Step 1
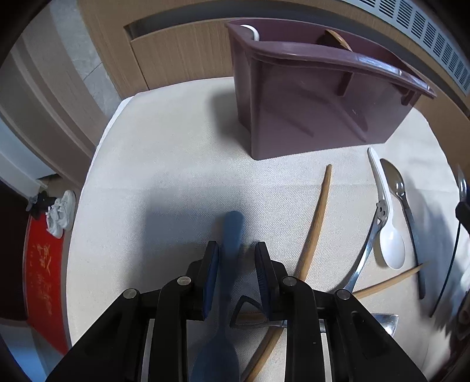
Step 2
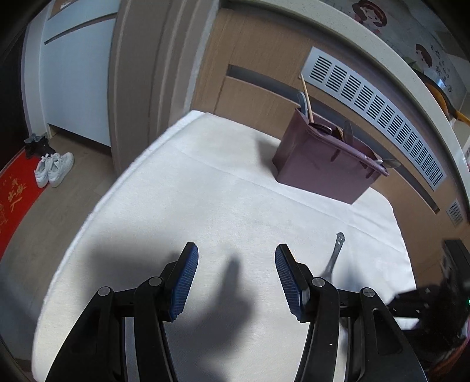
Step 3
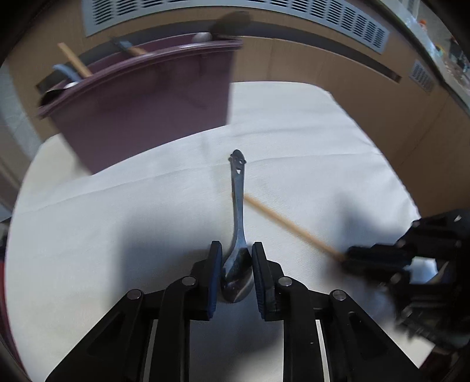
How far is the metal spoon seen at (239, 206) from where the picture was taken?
Approx. 15.2 cm.

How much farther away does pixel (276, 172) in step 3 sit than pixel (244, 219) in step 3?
Approx. 2.7 cm.

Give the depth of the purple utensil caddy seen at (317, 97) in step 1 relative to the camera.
Approx. 9.2 cm.

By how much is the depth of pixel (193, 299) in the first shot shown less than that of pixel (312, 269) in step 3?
6.4 cm.

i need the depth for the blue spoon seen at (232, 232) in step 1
Approx. 13.0 cm.

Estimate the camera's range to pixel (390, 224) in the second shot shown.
Approx. 32.9 cm.

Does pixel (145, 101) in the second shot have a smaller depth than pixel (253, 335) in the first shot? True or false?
False.

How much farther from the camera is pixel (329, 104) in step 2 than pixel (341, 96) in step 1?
22.0 cm.

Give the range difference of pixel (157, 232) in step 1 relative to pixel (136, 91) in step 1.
Approx. -10.2 cm.

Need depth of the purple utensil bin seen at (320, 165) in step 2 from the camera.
Approx. 24.3 cm.

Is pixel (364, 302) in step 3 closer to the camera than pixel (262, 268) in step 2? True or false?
True.

